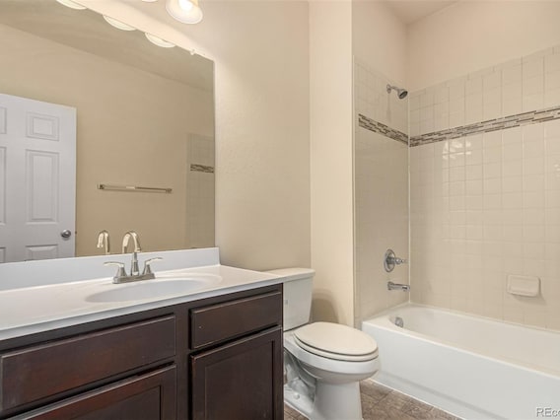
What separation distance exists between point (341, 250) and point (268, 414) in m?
1.12

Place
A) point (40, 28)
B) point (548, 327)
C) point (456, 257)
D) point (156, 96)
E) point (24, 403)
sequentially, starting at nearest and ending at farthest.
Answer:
point (24, 403) → point (40, 28) → point (156, 96) → point (548, 327) → point (456, 257)

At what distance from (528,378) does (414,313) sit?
3.21 ft

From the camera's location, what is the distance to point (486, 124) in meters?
2.24

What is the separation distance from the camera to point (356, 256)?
2.09 meters

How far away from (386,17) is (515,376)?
249 cm

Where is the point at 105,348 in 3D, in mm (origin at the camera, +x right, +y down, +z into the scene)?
(-464, 368, 847)

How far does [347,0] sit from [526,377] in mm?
2369

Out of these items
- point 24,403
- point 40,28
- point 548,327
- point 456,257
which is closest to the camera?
point 24,403

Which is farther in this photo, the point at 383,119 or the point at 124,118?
the point at 383,119

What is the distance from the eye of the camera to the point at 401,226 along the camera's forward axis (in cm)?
255

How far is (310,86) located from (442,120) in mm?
1077

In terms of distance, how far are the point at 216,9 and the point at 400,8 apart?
5.08 feet

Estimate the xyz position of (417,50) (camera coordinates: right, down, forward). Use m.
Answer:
(1.15, -1.33, 2.63)

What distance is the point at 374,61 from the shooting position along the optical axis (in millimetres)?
2290

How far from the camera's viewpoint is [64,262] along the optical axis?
1.24 meters

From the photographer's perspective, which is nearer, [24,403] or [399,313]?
[24,403]

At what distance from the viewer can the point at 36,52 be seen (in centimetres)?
122

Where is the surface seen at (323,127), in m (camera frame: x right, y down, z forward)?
(0.31, -0.58, 2.25)

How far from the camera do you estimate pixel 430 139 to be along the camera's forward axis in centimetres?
253

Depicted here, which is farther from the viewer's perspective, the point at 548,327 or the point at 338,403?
the point at 548,327

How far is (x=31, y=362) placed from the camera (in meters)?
0.74

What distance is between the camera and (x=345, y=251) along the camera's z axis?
2.11 metres
